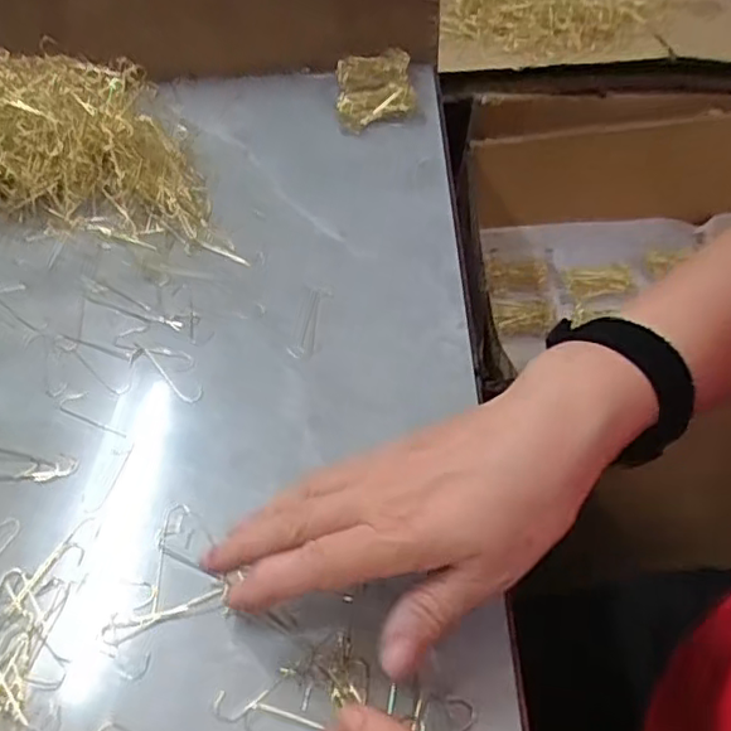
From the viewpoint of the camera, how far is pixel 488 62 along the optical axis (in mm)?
917

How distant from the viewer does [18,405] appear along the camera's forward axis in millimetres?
449

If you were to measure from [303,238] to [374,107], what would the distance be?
19.8 centimetres

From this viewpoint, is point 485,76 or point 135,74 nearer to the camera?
point 135,74

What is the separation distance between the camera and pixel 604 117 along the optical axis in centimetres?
90.7

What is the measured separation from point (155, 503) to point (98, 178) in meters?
0.32

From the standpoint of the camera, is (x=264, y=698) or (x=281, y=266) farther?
(x=281, y=266)

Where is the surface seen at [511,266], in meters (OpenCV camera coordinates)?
(0.164, -0.112, 0.834)

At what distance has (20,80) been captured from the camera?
59.5cm

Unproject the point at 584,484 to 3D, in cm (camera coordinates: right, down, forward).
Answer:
(8.7, 4.7, 30.1)

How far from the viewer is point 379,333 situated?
0.47m

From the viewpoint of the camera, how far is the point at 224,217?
0.57 m

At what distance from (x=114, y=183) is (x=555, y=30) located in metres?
0.59

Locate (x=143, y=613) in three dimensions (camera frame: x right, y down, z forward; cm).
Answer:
(-10.5, 11.6, 35.1)

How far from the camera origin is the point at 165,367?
18.16 inches

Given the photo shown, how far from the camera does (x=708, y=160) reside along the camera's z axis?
0.79 metres

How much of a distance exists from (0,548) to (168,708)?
12.9 centimetres

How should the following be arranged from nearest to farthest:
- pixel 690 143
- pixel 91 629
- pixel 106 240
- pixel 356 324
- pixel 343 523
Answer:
pixel 343 523 → pixel 91 629 → pixel 356 324 → pixel 106 240 → pixel 690 143

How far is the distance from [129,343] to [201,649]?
0.709ft

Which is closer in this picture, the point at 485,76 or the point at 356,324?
the point at 356,324

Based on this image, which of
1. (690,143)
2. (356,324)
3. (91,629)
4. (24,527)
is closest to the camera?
(91,629)

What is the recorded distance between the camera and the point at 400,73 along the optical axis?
2.329 ft

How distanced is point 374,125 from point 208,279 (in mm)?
241
